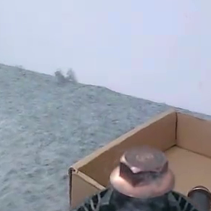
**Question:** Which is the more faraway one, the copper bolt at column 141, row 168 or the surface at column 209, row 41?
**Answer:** The surface at column 209, row 41 is the farther one.

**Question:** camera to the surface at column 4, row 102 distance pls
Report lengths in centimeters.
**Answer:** The surface at column 4, row 102 sits about 44.2 centimeters away.

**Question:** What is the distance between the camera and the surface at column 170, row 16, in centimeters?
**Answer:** About 41.7 centimeters.

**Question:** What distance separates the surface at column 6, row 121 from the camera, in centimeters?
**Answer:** Close to 38.8 centimeters.

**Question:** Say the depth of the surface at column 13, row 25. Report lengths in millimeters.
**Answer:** It's about 567 millimeters away.

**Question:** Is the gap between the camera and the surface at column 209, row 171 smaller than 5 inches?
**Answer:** no

